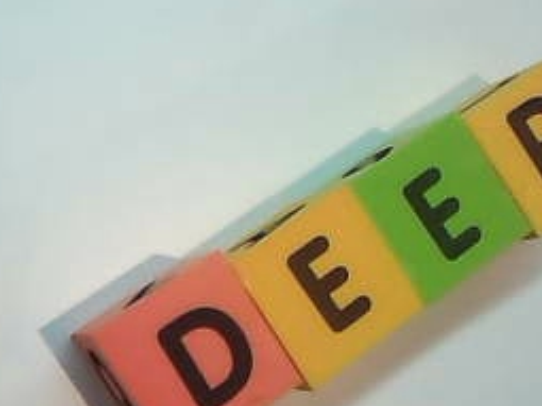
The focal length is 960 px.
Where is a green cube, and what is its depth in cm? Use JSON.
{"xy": [438, 200], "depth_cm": 33.3}
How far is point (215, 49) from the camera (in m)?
0.375
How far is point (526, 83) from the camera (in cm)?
34.8
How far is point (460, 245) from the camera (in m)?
0.332
